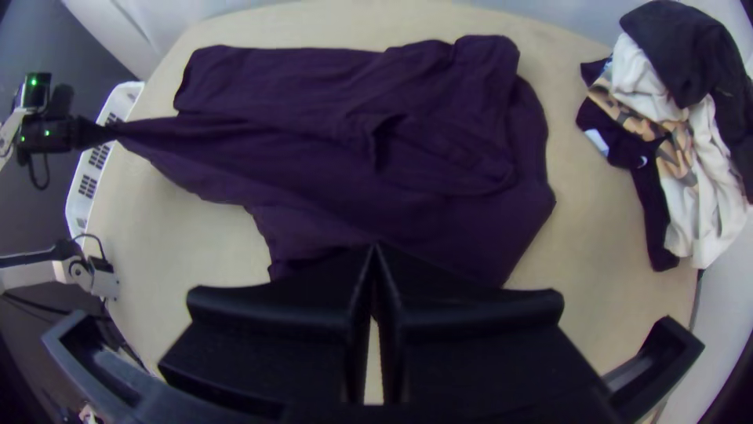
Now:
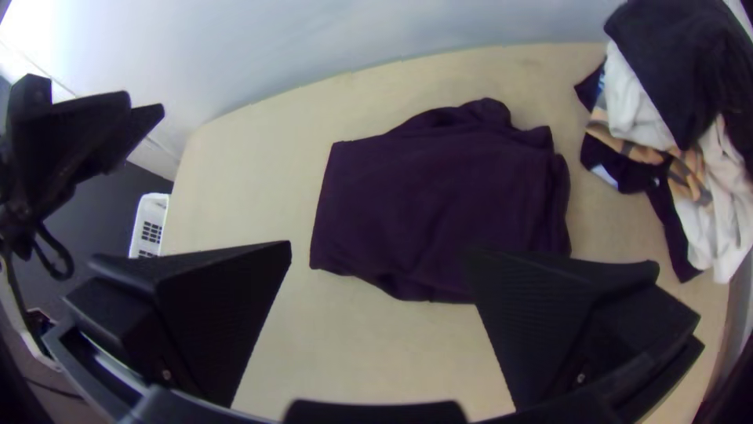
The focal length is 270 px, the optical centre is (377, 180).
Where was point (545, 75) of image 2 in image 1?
[555, 49]
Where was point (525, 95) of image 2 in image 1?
[534, 56]
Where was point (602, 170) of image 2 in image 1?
[595, 134]
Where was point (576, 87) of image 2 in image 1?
[583, 65]
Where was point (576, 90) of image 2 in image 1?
[582, 68]
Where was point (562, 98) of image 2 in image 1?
[568, 69]
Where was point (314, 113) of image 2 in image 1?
[325, 21]
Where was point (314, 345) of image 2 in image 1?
[257, 243]
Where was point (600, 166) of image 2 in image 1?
[594, 130]
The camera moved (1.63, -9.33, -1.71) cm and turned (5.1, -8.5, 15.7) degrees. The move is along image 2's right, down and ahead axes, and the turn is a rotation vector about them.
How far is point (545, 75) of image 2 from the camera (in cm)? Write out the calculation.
Same point in image 1: (555, 49)
Lens distortion: too large to triangulate
Depth ≈ 29.4 cm
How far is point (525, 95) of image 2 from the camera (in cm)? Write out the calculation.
Same point in image 1: (534, 56)
Lens distortion: too large to triangulate
Depth ≈ 29.9 cm
